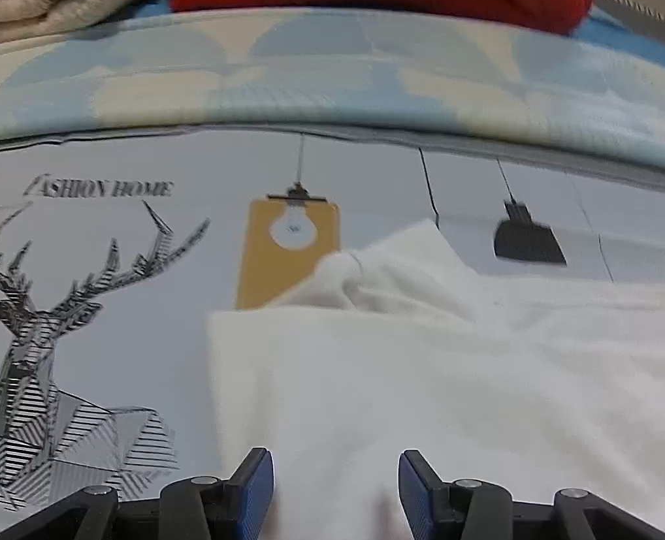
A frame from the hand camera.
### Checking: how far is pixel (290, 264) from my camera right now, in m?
0.297 m

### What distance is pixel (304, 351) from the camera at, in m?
0.242 m

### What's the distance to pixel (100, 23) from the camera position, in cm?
53.6 cm

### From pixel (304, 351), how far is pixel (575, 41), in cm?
61.3 cm

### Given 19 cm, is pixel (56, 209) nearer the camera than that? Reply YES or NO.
NO

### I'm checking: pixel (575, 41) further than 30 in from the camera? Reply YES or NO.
NO

